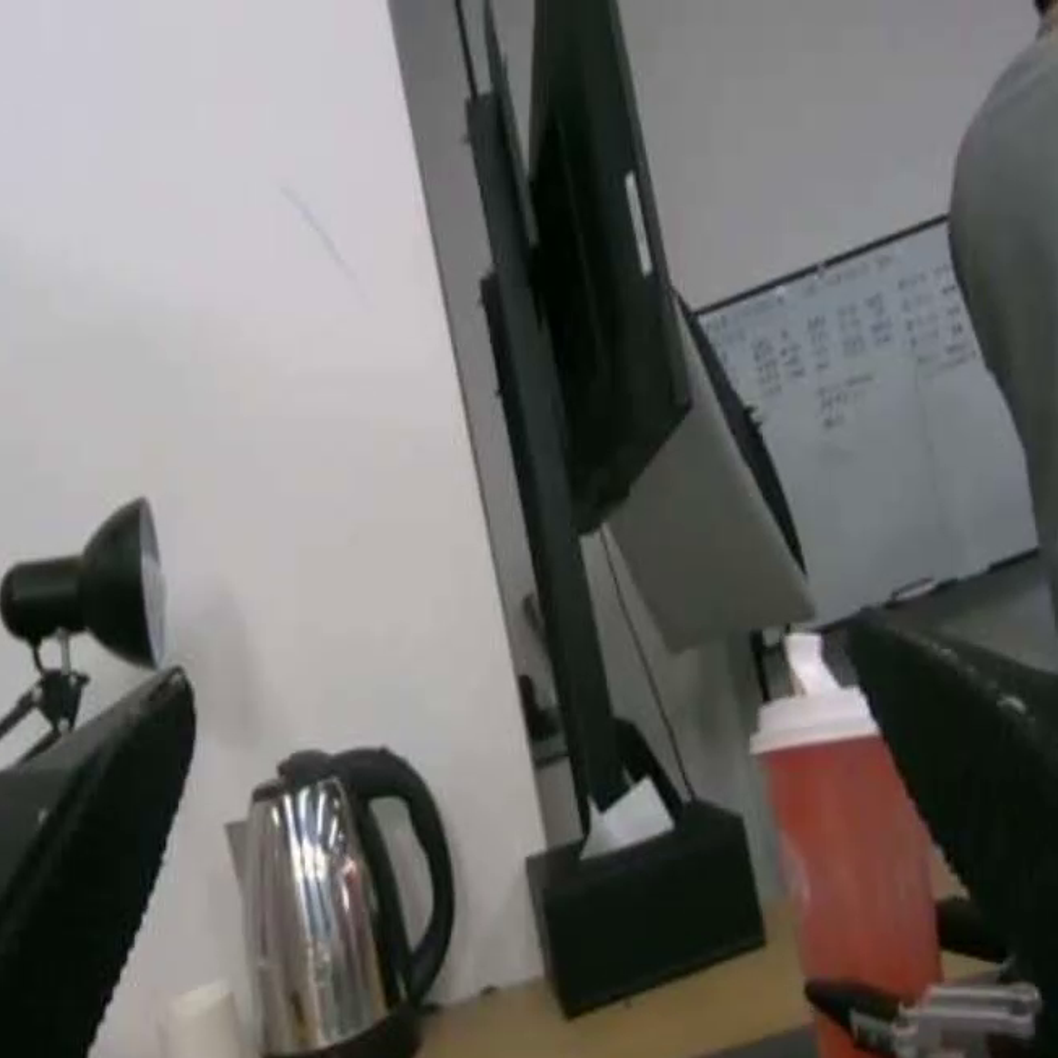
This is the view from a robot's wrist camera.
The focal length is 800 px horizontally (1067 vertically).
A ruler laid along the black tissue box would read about 21 cm.
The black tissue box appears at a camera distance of 73 cm.
